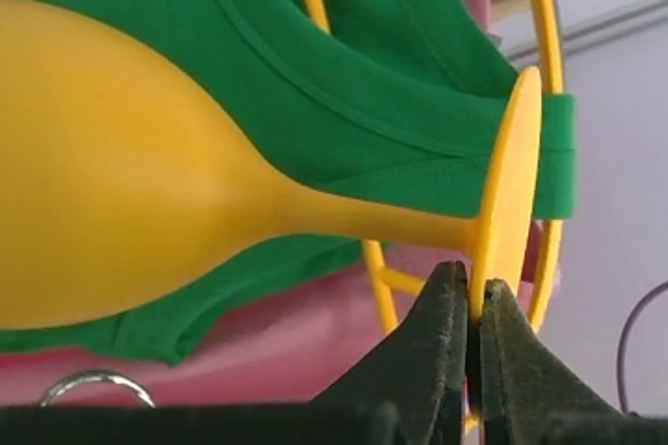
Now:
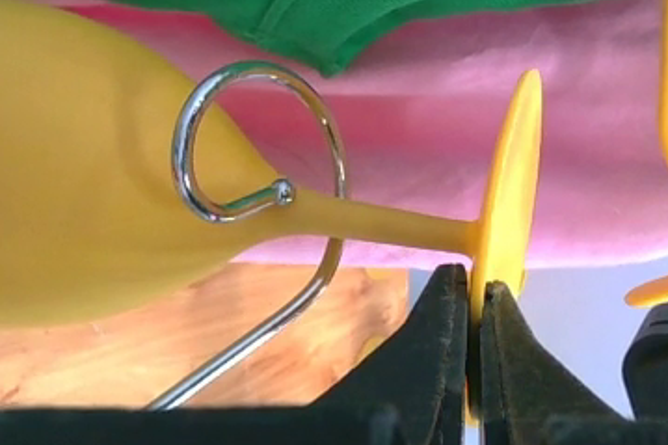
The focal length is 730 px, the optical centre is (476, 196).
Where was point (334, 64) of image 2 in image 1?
[176, 356]
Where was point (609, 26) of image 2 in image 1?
[355, 283]
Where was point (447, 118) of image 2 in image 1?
[269, 373]
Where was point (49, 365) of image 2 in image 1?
out of view
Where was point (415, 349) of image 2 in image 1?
on the gripper
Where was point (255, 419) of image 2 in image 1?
on the gripper
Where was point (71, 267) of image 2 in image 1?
out of view
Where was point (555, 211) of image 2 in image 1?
hidden
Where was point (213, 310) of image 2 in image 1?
out of view
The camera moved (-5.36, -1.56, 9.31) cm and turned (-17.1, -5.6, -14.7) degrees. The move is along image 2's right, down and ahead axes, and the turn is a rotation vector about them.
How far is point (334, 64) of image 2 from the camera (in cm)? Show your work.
In image 1: (176, 356)
Lens distortion: small
Without the rotation = (176, 356) rotated by (17.1, 5.6, 14.7) degrees = (256, 67)
Parallax in x = 256 - 334 = -78 px
Pixels from centre = 256 - 476 = -220 px
Depth = (focal length · move right - pixels from centre · move ahead) / parallax = (730 · (-5.36) - (-220) · 9.31) / (-78) = (-3912.8 - (-2048.2)) / (-78) = -1864.6 / (-78) = 23.9 cm
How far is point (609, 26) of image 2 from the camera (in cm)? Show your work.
In image 1: (355, 283)
Lens distortion: small
Without the rotation = (355, 283) rotated by (17.1, 5.6, 14.7) degrees = (436, 41)
Parallax in x = 436 - 609 = -173 px
Pixels from centre = 436 - 476 = -40 px
Depth = (focal length · move right - pixels from centre · move ahead) / parallax = (730 · (-5.36) - (-40) · 9.31) / (-173) = (-3912.8 - (-372.4)) / (-173) = -3540.4 / (-173) = 20.5 cm
